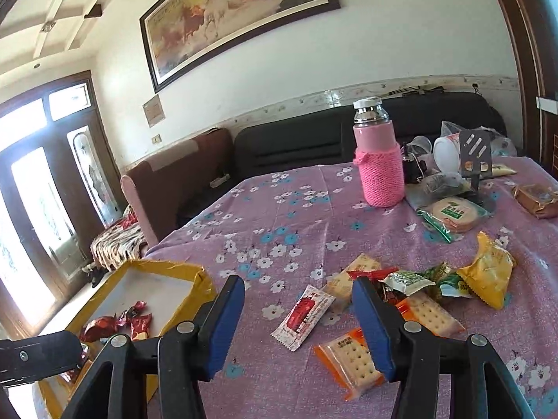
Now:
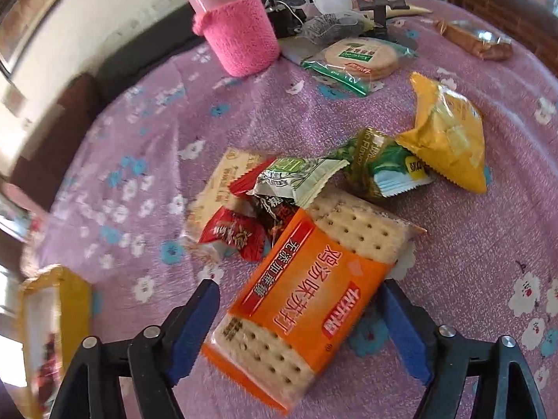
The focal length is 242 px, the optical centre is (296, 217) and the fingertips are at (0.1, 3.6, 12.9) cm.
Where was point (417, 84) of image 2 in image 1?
[480, 240]
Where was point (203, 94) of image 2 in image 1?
[345, 208]
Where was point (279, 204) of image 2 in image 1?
[390, 291]
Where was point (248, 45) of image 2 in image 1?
[386, 186]
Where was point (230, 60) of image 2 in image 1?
[371, 192]
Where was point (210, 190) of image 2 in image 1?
[345, 273]
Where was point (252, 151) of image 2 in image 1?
[376, 259]
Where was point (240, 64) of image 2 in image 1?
[377, 197]
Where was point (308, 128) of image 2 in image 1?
[412, 256]
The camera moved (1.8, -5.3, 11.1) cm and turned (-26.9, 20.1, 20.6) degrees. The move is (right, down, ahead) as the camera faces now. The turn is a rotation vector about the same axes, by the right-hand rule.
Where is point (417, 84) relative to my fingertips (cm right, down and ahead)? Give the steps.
Same point in image 1: (480, 240)
Lens distortion: too large to triangulate
Depth by eye ≈ 13.8 cm
Right of the camera ≈ 8.7 cm
Down from the camera ≈ -9.6 cm
Offset = (right, down, depth) - fingertips = (8.7, -9.6, 13.8) - (0.1, 3.6, 12.9) = (8.6, -13.2, 0.9) cm
Between the fingers? no
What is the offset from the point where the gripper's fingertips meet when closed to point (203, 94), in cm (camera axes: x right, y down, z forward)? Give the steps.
Same point in image 1: (345, 208)
Lens distortion: too large to triangulate
Depth by eye ≈ 26.6 cm
Right of the camera ≈ -12.0 cm
Down from the camera ≈ -16.0 cm
Offset = (right, down, depth) - fingertips = (-12.0, -16.0, 26.6) - (0.1, 3.6, 12.9) = (-12.1, -19.6, 13.7) cm
Between the fingers? no
